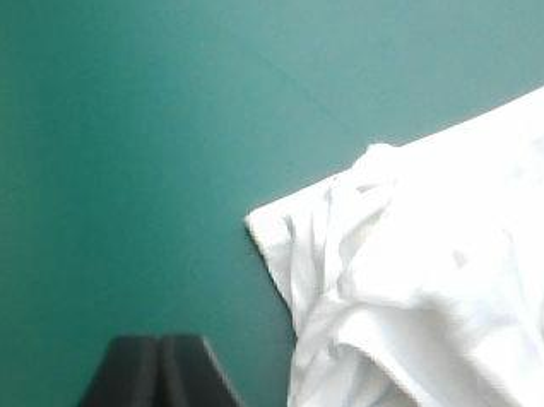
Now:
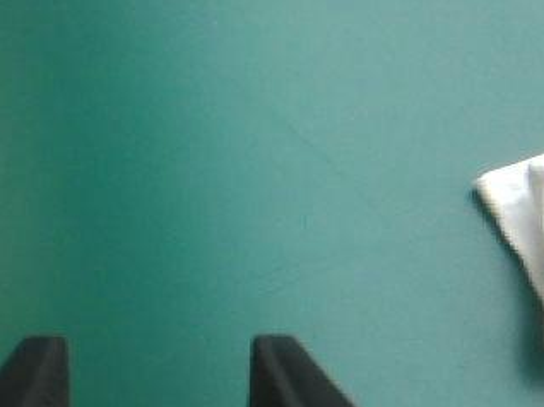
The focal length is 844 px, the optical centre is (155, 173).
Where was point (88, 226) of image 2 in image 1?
[53, 192]
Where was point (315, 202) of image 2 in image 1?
[300, 148]
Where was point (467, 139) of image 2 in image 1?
[464, 64]
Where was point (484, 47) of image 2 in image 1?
out of view
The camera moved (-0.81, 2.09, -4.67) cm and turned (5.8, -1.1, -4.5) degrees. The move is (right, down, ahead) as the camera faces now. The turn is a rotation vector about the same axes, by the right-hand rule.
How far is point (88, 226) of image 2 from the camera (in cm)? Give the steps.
In image 1: (53, 192)
Lens distortion: small
Corrected for the turn = (53, 192) rotated by (-5.8, 1.1, 4.5) degrees = (64, 270)
Disparity in y = 270 - 226 = 44 px
Pixels from centre = 270 - 173 = 97 px
Depth = (focal length · move down - pixels from centre · move ahead) / disparity = (844 · 2.09 - 97 · (-4.67)) / 44 = (1763.96 - (-452.99)) / 44 = 2216.95 / 44 = 50.4 cm
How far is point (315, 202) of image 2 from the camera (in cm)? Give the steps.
In image 1: (300, 148)
Lens distortion: small
Corrected for the turn = (300, 148) rotated by (-5.8, 1.1, 4.5) degrees = (315, 246)
Disparity in y = 246 - 202 = 44 px
Pixels from centre = 246 - 173 = 73 px
Depth = (focal length · move down - pixels from centre · move ahead) / disparity = (844 · 2.09 - 73 · (-4.67)) / 44 = (1763.96 - (-340.91)) / 44 = 2104.87 / 44 = 47.8 cm
